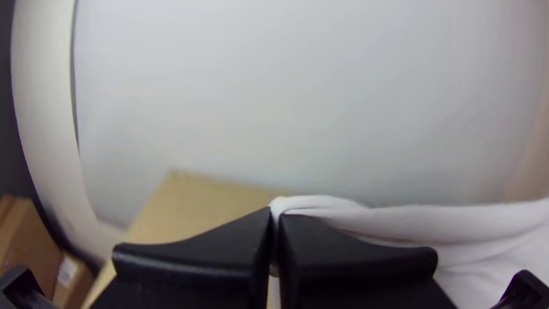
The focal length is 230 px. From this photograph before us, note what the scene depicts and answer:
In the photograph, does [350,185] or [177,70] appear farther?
[350,185]

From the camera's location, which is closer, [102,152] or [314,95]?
[314,95]

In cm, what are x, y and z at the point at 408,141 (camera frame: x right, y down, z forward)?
(39.2, -3.6, 60.2)

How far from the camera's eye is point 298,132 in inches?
23.51

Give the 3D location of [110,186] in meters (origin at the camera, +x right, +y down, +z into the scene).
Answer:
(-0.604, 0.122, 0.697)

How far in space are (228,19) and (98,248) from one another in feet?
4.140

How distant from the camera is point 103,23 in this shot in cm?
44.4

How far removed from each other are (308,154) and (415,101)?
0.338 metres

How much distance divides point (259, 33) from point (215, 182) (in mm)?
405

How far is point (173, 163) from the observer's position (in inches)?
25.38

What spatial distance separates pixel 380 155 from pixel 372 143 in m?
0.053

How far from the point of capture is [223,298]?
0.123 feet

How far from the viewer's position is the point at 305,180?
665 mm

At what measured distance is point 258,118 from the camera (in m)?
0.581

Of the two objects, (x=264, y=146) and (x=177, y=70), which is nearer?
(x=177, y=70)

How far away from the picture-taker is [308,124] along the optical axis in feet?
1.921

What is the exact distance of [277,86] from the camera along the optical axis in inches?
21.34

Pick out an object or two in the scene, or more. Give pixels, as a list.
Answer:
- t-shirt (437,223)
